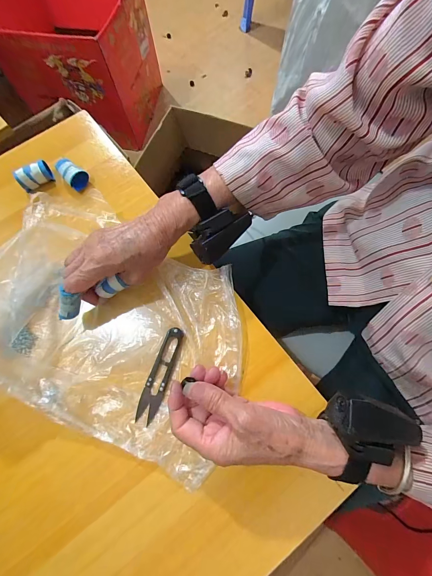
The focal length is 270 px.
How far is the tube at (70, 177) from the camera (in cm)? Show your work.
Opposite edges: (56, 162), (87, 186)
Actual size ~ 5.4 cm
Apparent size = sqrt((87 - 56)**2 + (186 - 162)**2) = 39 px
Depth = focal length * actual size / apparent size = 270 * 5.4 / 39 = 37.4 cm
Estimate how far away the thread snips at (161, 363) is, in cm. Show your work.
Opposite edges: (182, 330), (145, 426)
Actual size ~ 11.1 cm
Apparent size = sqrt((182 - 145)**2 + (426 - 330)**2) = 103 px
Depth = focal length * actual size / apparent size = 270 * 11.1 / 103 = 29.1 cm
